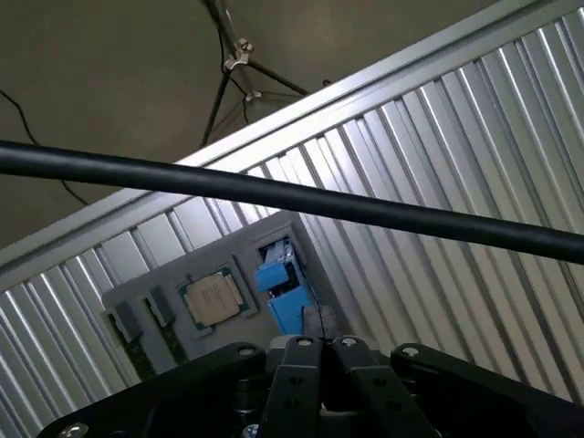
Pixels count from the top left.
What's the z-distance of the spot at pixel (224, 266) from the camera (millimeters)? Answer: 329 mm.
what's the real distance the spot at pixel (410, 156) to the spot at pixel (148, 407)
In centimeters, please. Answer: 31.4 cm.
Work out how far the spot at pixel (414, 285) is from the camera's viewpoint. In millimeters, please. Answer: 349 mm.
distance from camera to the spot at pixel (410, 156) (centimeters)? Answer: 33.9 cm.
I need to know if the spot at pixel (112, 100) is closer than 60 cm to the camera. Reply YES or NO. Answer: NO.
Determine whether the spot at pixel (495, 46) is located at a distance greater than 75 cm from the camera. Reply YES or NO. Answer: NO.
